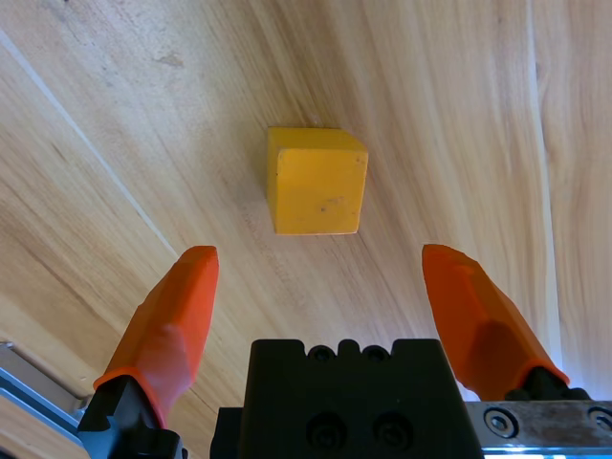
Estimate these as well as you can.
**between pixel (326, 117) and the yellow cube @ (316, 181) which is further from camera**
Pixel (326, 117)

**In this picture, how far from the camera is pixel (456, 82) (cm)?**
~19.1cm

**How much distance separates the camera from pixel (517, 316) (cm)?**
~10.7cm

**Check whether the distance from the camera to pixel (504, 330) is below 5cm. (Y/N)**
N

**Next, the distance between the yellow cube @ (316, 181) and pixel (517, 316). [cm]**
~9.2cm

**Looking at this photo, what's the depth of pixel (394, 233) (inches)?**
~9.1in

